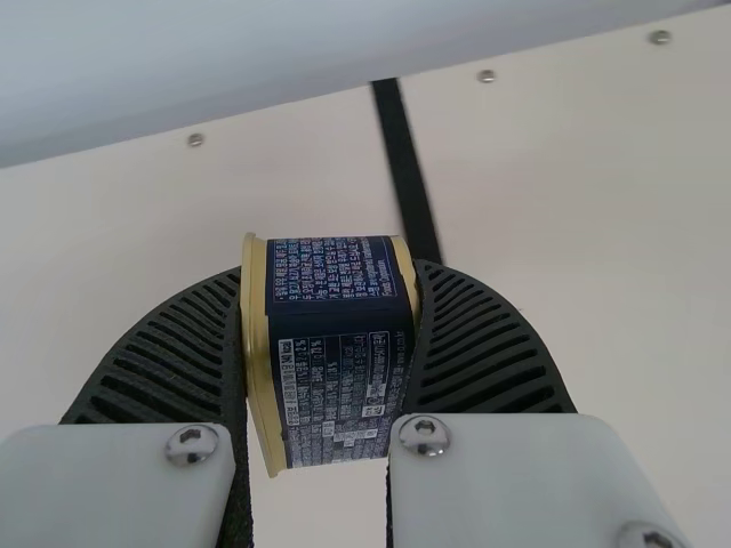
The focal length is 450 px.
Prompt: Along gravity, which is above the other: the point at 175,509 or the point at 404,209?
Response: The point at 175,509

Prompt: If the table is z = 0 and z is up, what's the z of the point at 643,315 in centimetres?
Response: 0.0 cm

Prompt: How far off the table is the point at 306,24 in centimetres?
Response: 3.6 cm

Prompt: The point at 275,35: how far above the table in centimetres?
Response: 3.3 cm

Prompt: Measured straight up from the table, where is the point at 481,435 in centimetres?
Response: 22.6 cm

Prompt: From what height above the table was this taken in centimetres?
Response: 29.4 cm

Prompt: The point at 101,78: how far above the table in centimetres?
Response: 3.1 cm

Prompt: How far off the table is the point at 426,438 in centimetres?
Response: 22.8 cm

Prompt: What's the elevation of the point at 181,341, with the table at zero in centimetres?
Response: 20.9 cm

